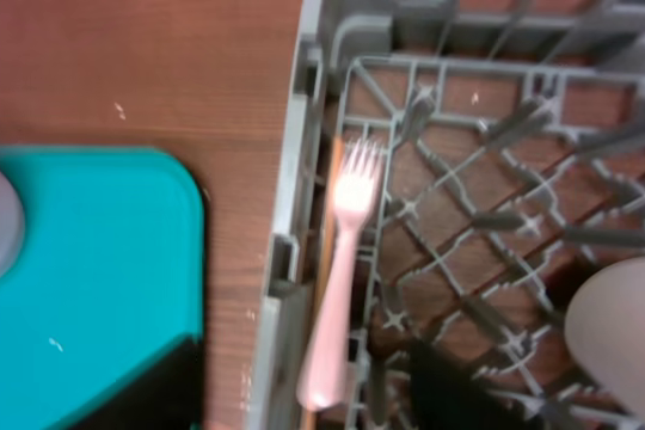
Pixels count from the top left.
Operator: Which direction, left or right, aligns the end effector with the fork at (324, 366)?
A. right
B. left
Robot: A
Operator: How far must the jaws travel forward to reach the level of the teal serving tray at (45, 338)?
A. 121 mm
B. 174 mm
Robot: B
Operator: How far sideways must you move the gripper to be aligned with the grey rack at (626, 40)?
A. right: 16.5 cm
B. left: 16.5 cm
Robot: A
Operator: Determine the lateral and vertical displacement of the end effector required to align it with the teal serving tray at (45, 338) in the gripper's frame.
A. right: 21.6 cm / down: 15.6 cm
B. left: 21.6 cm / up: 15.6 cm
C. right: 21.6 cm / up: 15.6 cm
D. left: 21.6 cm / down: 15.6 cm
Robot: D
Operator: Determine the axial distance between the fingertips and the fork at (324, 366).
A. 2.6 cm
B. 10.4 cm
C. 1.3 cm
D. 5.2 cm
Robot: B
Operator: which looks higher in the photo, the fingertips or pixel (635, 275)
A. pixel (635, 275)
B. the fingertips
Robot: A
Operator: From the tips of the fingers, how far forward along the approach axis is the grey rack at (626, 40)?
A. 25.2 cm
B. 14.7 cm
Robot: B
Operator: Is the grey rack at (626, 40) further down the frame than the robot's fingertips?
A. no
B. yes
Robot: A
